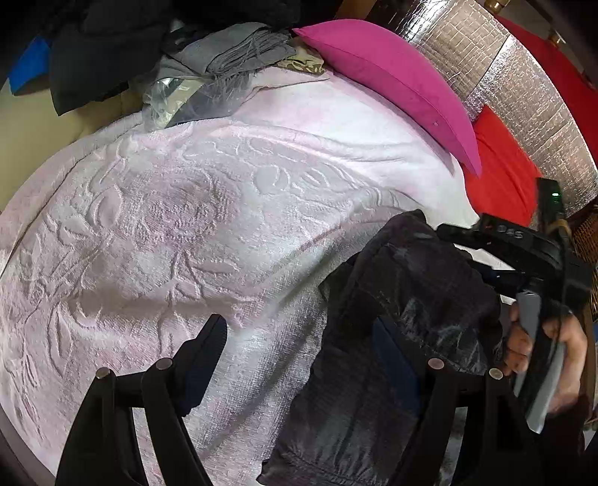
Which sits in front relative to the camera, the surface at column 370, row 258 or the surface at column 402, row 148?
the surface at column 370, row 258
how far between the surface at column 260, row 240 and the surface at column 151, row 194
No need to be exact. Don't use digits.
thirteen centimetres
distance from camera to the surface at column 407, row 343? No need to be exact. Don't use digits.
eight centimetres
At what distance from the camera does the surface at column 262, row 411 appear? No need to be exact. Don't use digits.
fourteen centimetres
